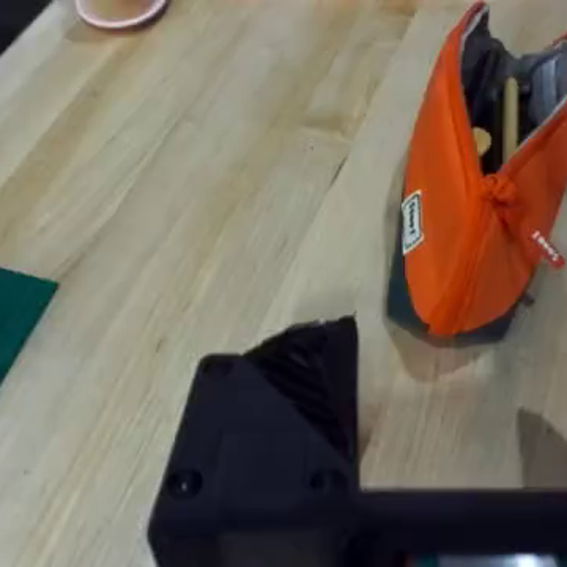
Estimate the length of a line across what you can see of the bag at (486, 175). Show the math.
Actual size ≈ 9.7 cm
Opposite edges: (407, 160), (564, 190)
Size in the image = √((564 − 407)² + (190 − 160)²) = 160 px
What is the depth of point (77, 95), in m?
0.465
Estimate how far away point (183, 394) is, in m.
0.348
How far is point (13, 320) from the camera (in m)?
0.369
